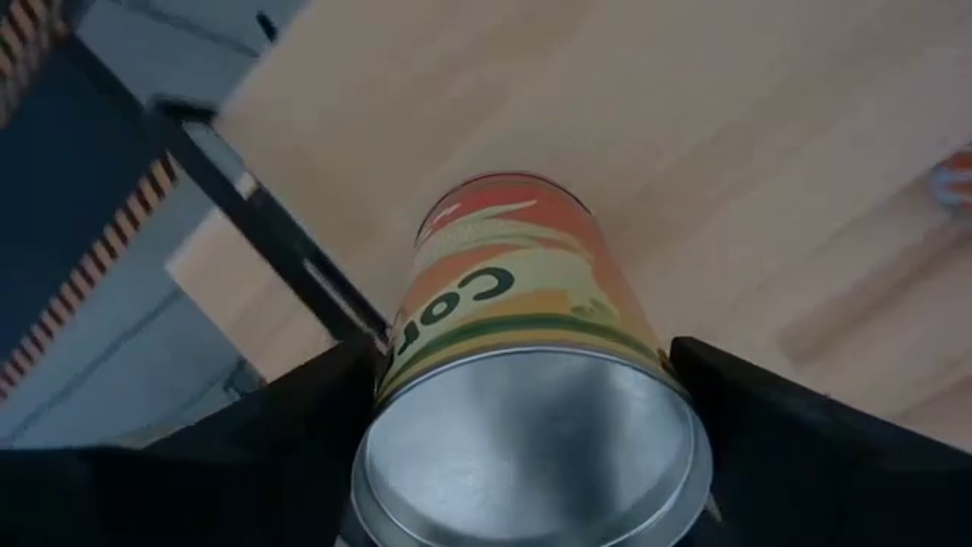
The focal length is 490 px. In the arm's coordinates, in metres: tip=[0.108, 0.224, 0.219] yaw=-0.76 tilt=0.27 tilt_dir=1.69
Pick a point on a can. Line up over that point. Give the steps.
Can: pixel (535, 447)
Going straight down, the gripper lands at: (534, 364)
Error right in the picture ~ 0.003 m
Error up in the picture ~ -0.010 m
Picture right, in the arm's axes = (cos(yaw), sin(yaw)) = (cos(-0.76), sin(-0.76)) = (0.725, -0.689)
Picture up, in the arm's axes = (-sin(yaw), cos(yaw)) = (0.689, 0.725)
Move = error right * picture right + error up * picture up = 0.003 * (0.725, -0.689) + (-0.010) * (0.689, 0.725) = (-0.005, -0.009) m
New position = tip + move = (0.108, 0.224) + (-0.005, -0.009) = (0.103, 0.215) m
Length of the move = sqrt((-0.005)**2 + (-0.009)**2) = 0.010 m
Lined up already (within 0.02 m)? 0.010 < 0.02, so yes
